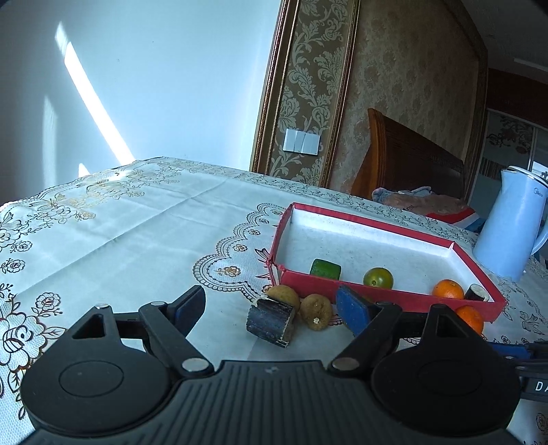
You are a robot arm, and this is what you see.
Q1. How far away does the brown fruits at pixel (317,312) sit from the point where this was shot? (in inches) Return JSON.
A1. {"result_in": 8.0}

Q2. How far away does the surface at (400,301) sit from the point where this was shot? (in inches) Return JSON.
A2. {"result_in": 9.0}

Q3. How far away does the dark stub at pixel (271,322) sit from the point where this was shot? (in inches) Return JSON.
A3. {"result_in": 6.9}

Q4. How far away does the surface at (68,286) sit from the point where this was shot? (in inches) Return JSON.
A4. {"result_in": 7.1}

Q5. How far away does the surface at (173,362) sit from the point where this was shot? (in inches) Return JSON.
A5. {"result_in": 2.3}

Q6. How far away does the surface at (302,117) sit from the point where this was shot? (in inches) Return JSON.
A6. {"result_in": 38.3}

